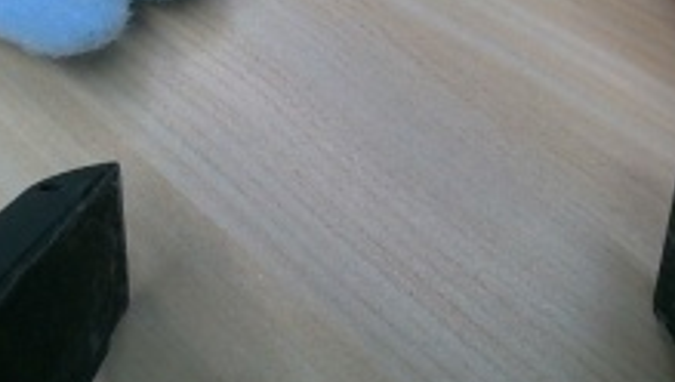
What's the depth to the surface at (x=654, y=300)?
10.3 cm
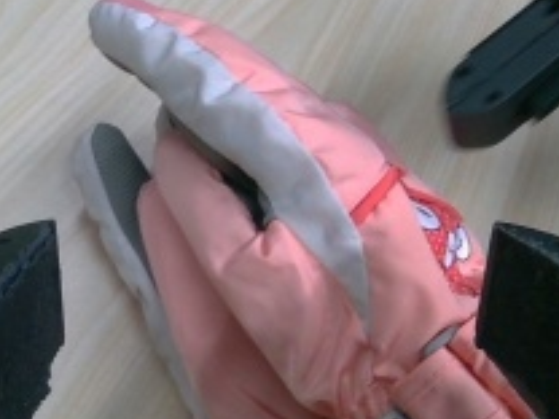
What's the depth to the surface at (x=47, y=286)?
8.4 cm
